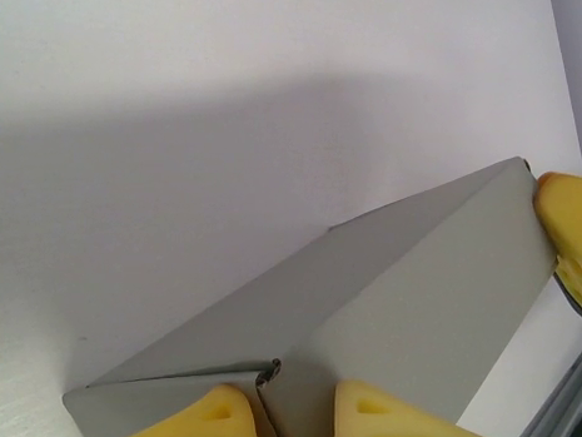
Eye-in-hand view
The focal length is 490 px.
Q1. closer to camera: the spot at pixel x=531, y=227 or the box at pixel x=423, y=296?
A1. box at pixel x=423, y=296

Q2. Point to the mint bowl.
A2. Not in view.

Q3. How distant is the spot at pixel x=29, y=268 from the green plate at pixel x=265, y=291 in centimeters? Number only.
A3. Not in view.

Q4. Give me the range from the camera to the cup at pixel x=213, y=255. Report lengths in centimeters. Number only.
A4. Can't see any cup.

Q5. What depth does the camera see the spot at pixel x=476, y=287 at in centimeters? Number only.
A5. 14.7

